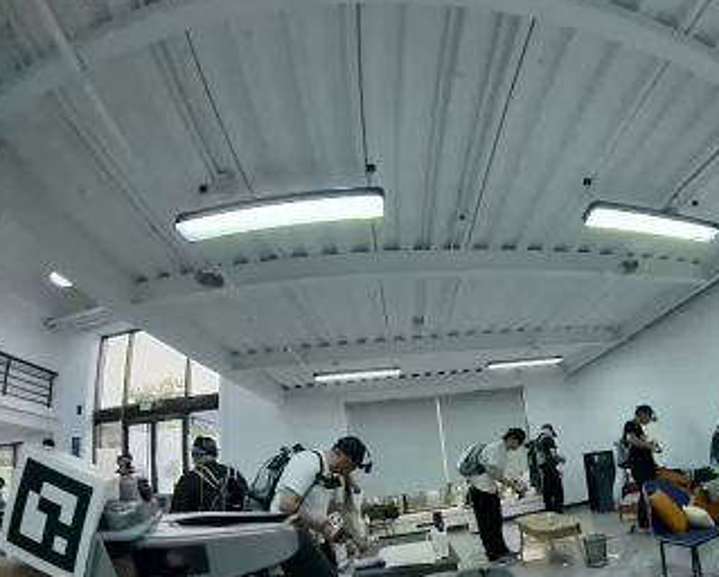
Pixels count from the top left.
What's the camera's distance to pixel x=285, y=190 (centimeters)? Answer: Pixel x=285, y=190 sits about 225.5 centimeters away.
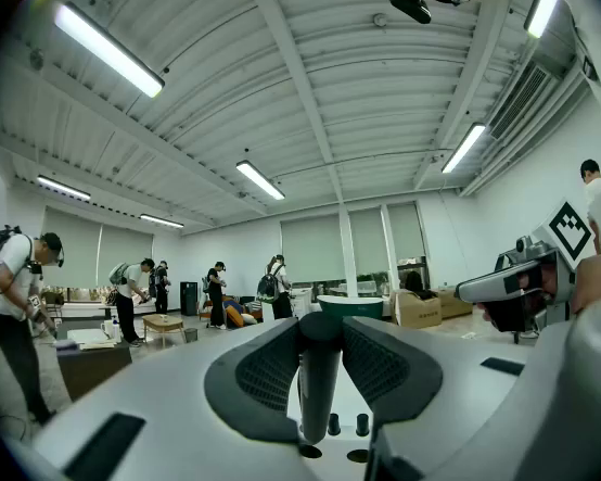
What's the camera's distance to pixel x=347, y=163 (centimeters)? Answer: Pixel x=347, y=163 sits about 246.6 centimeters away.
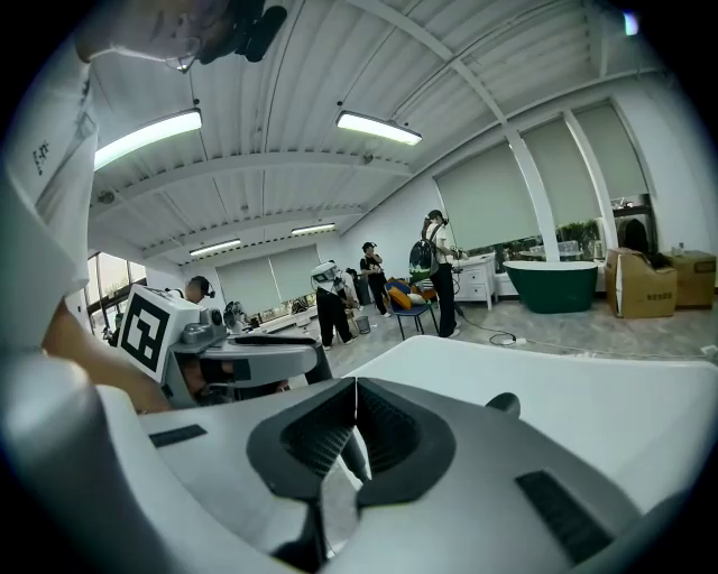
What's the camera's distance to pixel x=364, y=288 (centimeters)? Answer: Pixel x=364, y=288 sits about 503.7 centimeters away.
